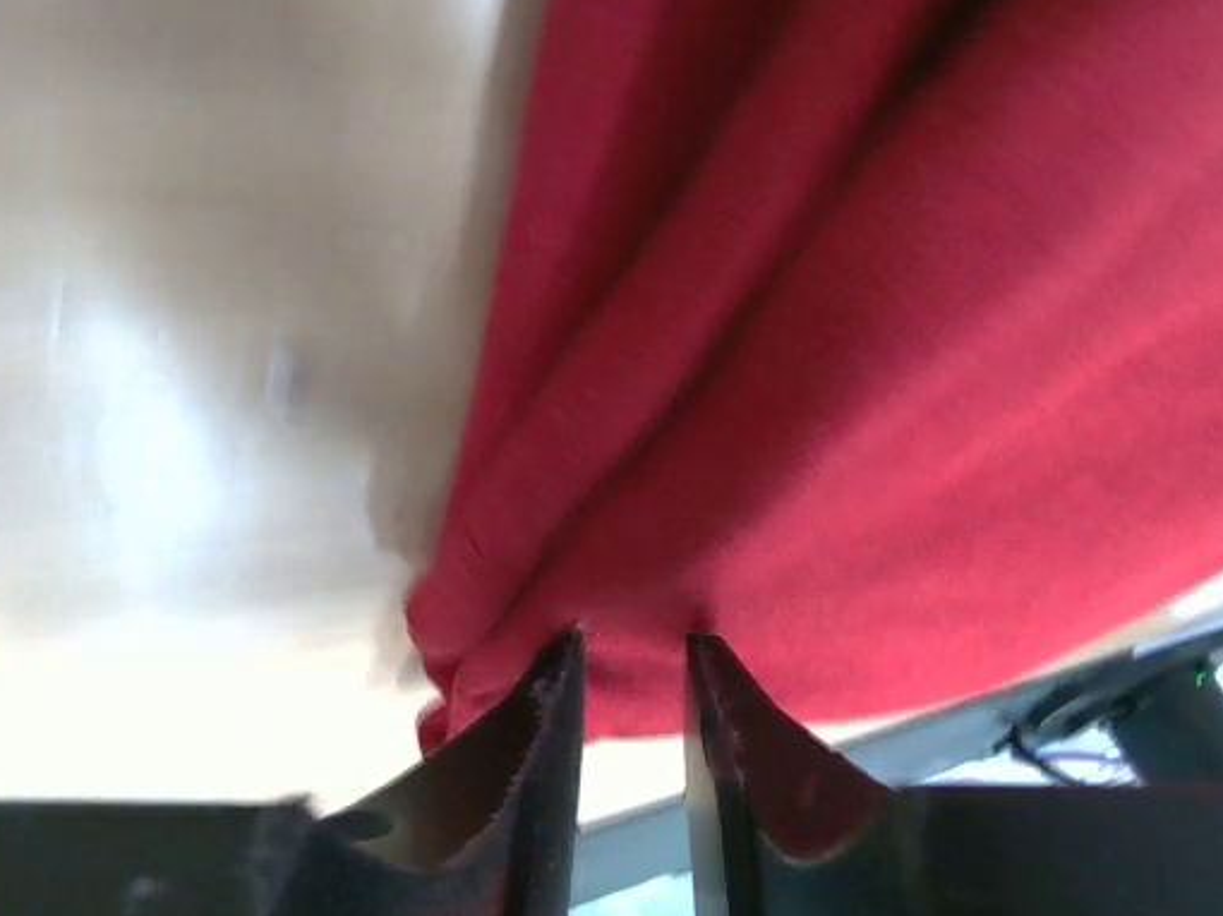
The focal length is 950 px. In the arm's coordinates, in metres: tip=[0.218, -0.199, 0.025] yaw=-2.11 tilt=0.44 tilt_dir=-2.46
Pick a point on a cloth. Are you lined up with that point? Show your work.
Cloth: pixel (958, 291)
Going straight down, the gripper lands at: (635, 632)
Gap right in the picture ≈ 0.040 m
Gap up in the picture ≈ 0.059 m
Picture right, in the arm's axes = (cos(yaw), sin(yaw)) = (cos(-2.11), sin(-2.11)) = (-0.513, -0.858)
Picture up, in the arm's axes = (-sin(yaw), cos(yaw)) = (0.858, -0.513)
Move = gap right * picture right + gap up * picture up = 0.040 * (-0.513, -0.858) + 0.059 * (0.858, -0.513) = (0.030, -0.065) m
Target = tip + move = (0.218, -0.199) + (0.030, -0.065) = (0.248, -0.264) m
Distance to move = sqrt(0.030^2 + (-0.065)^2) = 0.072 m
Lined up (within 0.02 m)? 0.072 >= 0.02, so no
